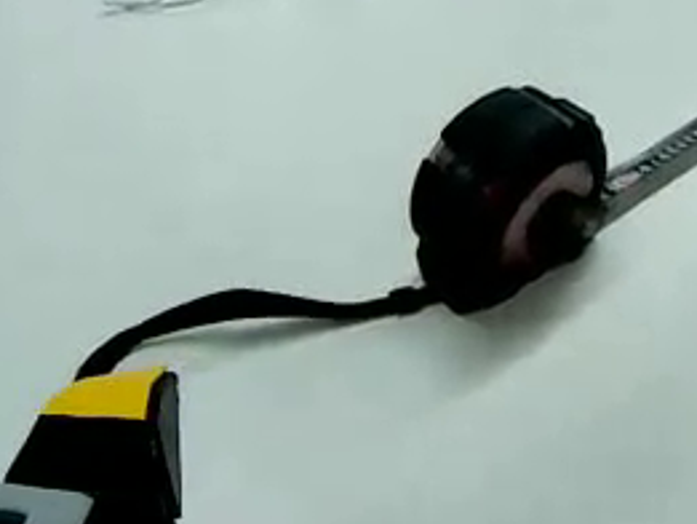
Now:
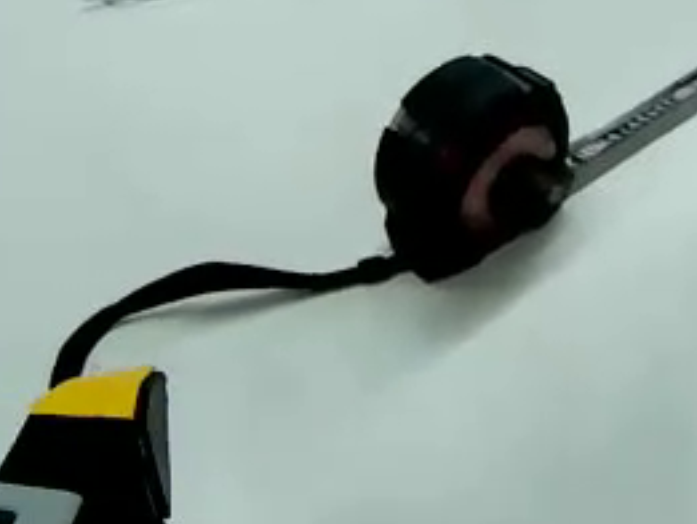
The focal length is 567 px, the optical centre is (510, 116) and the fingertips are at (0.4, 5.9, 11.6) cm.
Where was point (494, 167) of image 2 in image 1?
[535, 203]
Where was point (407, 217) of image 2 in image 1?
[441, 250]
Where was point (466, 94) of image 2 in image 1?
[508, 129]
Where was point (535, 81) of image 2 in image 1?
[576, 115]
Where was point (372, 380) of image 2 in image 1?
[402, 409]
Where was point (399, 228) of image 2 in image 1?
[431, 259]
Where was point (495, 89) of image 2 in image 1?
[538, 124]
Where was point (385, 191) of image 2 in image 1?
[419, 222]
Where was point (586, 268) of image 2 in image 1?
[618, 301]
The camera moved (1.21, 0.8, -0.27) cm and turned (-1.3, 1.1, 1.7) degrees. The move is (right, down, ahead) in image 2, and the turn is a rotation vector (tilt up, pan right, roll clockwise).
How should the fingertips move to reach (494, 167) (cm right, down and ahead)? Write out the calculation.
In image 1: (535, 203)
Lens distortion: small
Without the rotation = (535, 203) rotated by (1.3, -1.1, -1.7) degrees = (526, 189)
Shift in x = 526 - 494 = 32 px
Pixels from centre = 526 - 510 = 16 px
Depth = (focal length * move right - pixels from centre * move ahead) / shift = (567 * 1.21 - 16 * (-0.27)) / 32 = (686.07 - (-4.32)) / 32 = 690.39 / 32 = 21.6 cm
Right of the camera = (x - centre x) * depth / focal length = (494 - 510) * 21.6 / 567 = -0.6 cm
Down from the camera = (y - centre y) * depth / focal length = (167 - 116) * 21.6 / 567 = 1.9 cm
From the fingertips = (right, down, depth) - fingertips = (-0.6, 1.9, 21.6) - (0.4, 5.9, 11.6) = (-1.0, -4.0, 10.0) cm
Would the fingertips close on that exact spot? no
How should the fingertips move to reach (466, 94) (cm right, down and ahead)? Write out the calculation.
In image 1: (508, 129)
Lens distortion: small
Without the rotation = (508, 129) rotated by (1.3, -1.1, -1.7) degrees = (497, 116)
Shift in x = 497 - 466 = 31 px
Pixels from centre = 497 - 510 = -13 px
Depth = (focal length * move right - pixels from centre * move ahead) / shift = (567 * 1.21 - (-13) * (-0.27)) / 31 = (686.07 - 3.51) / 31 = 682.56 / 31 = 22.0 cm
Right of the camera = (x - centre x) * depth / focal length = (466 - 510) * 22.0 / 567 = -1.7 cm
Down from the camera = (y - centre y) * depth / focal length = (94 - 116) * 22.0 / 567 = -0.9 cm
From the fingertips = (right, down, depth) - fingertips = (-1.7, -0.9, 22.0) - (0.4, 5.9, 11.6) = (-2.1, -6.8, 10.4) cm
Would the fingertips close on that exact spot? no
